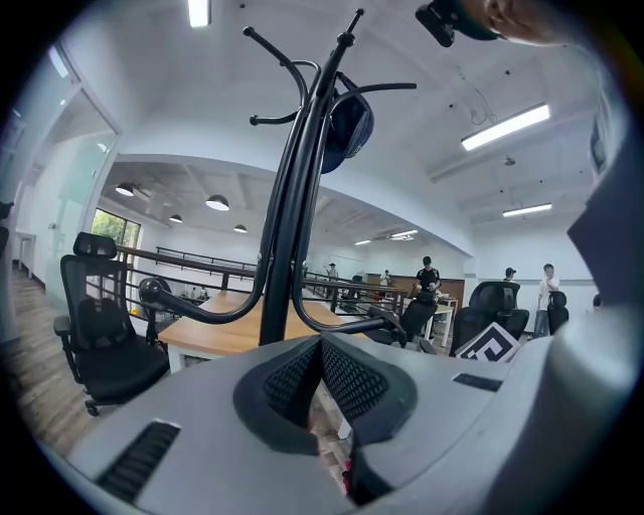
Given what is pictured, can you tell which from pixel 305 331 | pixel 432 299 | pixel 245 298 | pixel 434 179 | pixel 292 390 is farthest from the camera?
pixel 434 179

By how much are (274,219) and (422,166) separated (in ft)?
12.55

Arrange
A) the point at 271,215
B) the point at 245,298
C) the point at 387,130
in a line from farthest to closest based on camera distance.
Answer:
the point at 387,130 > the point at 245,298 > the point at 271,215

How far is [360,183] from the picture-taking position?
2.21m

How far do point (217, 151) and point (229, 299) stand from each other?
1.78 m

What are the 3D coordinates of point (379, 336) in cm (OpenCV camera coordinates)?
(64.6, 88.7, 152.7)

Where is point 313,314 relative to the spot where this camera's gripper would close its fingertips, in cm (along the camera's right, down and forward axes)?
(-7.8, 40.6, 106.5)

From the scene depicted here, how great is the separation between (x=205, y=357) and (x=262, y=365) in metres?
0.67

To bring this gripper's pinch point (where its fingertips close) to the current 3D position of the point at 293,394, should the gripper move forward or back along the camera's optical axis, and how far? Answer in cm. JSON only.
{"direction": "back", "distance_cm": 4.2}

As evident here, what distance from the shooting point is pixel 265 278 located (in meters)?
0.17

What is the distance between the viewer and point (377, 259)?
5.05m

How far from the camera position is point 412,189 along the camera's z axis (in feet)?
8.87

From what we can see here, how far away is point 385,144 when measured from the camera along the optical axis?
91.01 inches

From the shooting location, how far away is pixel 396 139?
2180 millimetres

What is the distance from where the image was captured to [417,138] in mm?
2048

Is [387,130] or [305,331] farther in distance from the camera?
[387,130]

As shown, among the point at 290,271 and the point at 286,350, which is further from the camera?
the point at 290,271

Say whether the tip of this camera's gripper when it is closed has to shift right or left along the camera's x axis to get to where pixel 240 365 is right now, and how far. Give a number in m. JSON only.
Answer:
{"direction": "left", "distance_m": 0.048}

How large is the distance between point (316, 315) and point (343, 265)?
386.3 centimetres

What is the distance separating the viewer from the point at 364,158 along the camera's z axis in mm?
2253

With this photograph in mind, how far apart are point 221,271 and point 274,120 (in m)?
1.63

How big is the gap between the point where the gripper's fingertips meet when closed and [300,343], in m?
0.03

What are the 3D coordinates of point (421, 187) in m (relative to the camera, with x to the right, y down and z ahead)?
(2.156, -1.527, 2.792)

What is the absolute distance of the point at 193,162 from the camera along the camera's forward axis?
142.1cm

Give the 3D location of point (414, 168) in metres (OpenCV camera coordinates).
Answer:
(1.941, -1.884, 2.646)

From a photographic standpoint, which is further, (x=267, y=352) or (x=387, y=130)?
(x=387, y=130)

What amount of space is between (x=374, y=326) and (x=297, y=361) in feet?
0.35
